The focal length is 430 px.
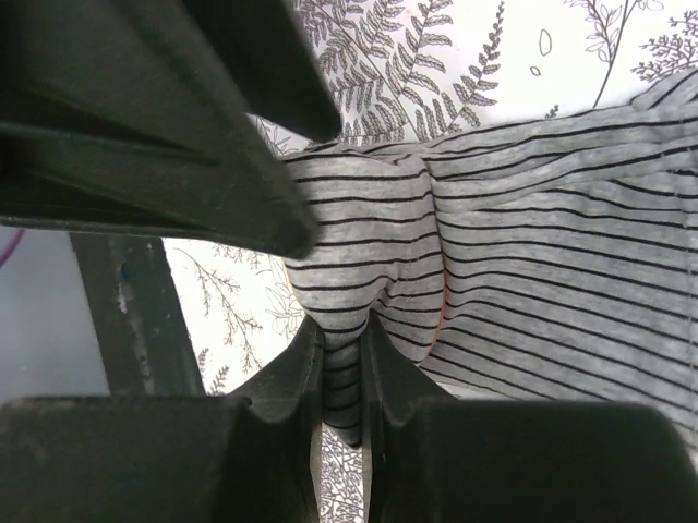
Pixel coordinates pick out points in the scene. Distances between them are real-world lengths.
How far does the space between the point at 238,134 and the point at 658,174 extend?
0.121 meters

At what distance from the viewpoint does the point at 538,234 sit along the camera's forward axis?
0.142 m

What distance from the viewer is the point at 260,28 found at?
5.40 inches

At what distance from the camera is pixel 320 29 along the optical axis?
0.640ft

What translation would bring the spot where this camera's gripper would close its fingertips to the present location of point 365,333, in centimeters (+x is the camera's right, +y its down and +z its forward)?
(0.6, 0.0, -3.0)

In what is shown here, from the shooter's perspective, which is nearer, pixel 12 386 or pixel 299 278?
pixel 299 278

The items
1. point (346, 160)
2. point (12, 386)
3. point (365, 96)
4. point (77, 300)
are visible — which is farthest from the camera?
point (12, 386)

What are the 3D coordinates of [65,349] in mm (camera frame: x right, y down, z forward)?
(-253, 74, 378)

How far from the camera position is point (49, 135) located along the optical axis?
7.9 cm

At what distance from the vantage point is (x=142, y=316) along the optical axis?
30.1 cm

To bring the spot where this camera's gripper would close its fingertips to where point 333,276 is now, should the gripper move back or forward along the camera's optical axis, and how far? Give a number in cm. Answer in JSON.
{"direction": "back", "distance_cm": 3.2}

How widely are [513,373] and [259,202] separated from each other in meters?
0.104

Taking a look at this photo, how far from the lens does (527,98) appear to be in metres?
0.148

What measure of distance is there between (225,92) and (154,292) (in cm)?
23.8

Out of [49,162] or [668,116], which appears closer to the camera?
[49,162]

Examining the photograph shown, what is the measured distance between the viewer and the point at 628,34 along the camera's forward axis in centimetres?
13.1

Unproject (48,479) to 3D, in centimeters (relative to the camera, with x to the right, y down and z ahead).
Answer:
(-2.1, 1.5, 3.0)

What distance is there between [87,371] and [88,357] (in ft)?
0.041

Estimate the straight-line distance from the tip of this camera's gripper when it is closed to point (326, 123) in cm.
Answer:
7.3

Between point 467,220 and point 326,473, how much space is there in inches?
5.82

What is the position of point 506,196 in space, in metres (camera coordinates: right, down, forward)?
(0.053, -0.024, 0.145)

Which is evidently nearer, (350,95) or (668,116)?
(668,116)

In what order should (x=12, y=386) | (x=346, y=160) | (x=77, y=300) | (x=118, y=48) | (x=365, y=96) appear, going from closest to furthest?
(x=118, y=48) → (x=346, y=160) → (x=365, y=96) → (x=77, y=300) → (x=12, y=386)

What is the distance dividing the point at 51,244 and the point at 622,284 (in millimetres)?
427

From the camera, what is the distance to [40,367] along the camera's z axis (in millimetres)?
414

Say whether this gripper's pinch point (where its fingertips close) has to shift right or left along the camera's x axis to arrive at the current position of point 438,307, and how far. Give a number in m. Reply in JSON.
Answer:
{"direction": "right", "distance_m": 0.032}

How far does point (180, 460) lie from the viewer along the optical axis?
3.1 centimetres
